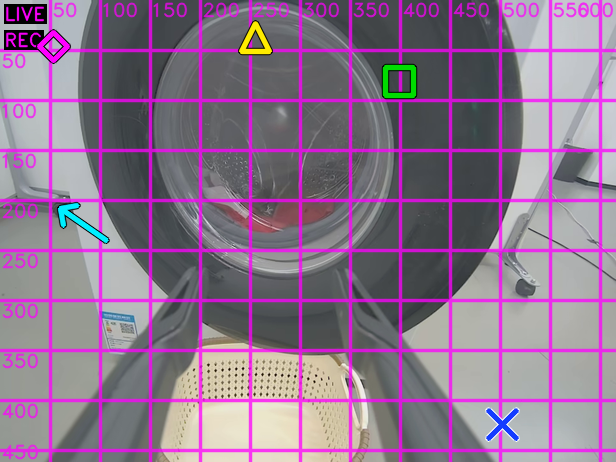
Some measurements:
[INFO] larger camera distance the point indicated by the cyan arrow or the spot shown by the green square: The point indicated by the cyan arrow
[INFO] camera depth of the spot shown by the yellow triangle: 0.40 m
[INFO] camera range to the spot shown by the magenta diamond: 0.36 m
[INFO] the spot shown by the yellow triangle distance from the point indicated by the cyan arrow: 1.13 m
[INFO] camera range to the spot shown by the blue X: 0.64 m
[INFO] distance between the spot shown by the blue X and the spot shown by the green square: 0.69 m
